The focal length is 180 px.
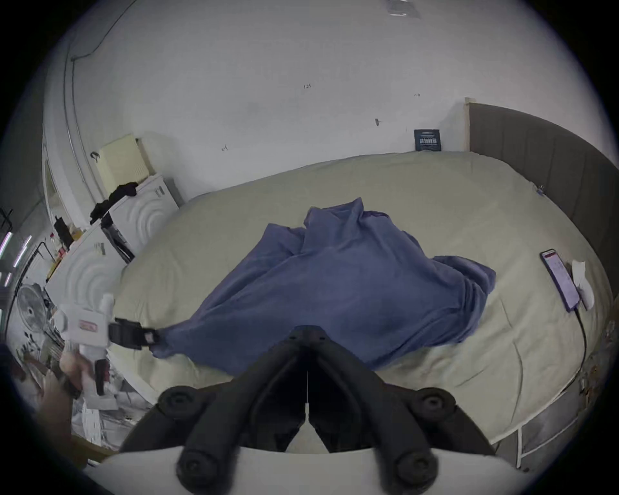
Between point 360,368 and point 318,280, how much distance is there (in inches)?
9.88

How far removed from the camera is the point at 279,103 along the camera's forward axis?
0.833 meters

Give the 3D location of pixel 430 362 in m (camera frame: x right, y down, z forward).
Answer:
(0.155, 0.148, 0.172)

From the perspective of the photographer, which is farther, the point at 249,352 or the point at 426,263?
the point at 426,263

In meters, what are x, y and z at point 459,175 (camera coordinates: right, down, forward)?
(0.556, -0.270, 0.496)

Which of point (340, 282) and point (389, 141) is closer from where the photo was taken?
point (340, 282)

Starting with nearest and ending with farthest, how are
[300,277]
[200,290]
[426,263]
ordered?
[426,263] < [300,277] < [200,290]

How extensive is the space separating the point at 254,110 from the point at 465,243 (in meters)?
1.193

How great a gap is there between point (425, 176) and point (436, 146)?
58.7cm

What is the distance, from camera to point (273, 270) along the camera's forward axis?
0.357 metres

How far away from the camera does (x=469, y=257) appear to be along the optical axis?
26.7 cm

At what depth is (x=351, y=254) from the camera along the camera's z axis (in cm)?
34.0

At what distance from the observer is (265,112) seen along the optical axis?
874mm

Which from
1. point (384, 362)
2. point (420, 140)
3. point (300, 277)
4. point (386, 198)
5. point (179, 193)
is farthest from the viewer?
point (179, 193)

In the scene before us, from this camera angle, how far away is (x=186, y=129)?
94.4 cm

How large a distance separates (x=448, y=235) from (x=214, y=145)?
1.371 m

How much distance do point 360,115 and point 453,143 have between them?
62.7 cm

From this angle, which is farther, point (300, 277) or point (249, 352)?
point (300, 277)

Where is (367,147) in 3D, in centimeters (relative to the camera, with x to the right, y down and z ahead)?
(34.1, -59.3, 94.1)

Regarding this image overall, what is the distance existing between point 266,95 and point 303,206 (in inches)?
32.25

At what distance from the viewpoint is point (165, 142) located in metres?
1.006

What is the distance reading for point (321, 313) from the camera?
0.268 meters

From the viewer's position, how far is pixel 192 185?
125.7cm
